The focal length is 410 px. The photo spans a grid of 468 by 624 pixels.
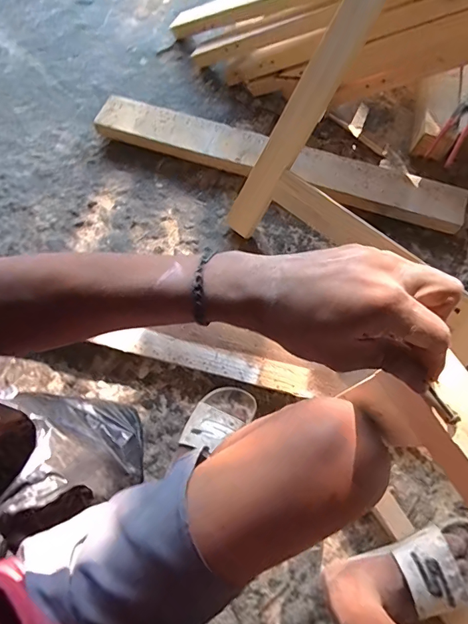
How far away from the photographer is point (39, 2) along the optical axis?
3.996ft

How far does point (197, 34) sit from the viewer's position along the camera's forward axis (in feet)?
3.519

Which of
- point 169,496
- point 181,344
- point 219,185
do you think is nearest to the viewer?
point 169,496

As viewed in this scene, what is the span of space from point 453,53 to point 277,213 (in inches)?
18.59

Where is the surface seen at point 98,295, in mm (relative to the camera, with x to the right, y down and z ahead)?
(-90, -11, 270)

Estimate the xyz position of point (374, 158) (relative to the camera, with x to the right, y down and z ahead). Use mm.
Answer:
(344, -375, 984)

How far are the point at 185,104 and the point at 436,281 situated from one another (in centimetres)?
99.2

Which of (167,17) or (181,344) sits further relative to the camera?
(167,17)

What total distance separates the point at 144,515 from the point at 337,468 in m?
0.194

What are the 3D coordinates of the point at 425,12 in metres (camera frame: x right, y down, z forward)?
(0.351, -0.549, 0.726)

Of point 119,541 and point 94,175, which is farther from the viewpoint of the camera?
point 94,175

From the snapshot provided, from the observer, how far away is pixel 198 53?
106.0 cm

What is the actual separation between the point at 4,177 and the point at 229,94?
595 mm

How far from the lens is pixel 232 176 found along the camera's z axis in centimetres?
95.8

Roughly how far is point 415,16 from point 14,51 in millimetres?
1066

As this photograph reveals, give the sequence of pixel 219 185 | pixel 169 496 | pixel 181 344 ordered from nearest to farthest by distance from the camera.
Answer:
1. pixel 169 496
2. pixel 181 344
3. pixel 219 185

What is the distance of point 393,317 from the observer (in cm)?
22.1

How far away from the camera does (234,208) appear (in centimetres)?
88.5

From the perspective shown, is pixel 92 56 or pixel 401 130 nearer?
pixel 401 130

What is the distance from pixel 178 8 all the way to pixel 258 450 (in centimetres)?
127.8

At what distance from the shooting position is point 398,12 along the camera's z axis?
72.4 centimetres

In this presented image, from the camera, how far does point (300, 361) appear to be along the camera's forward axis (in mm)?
784

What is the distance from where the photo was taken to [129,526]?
15.94 inches
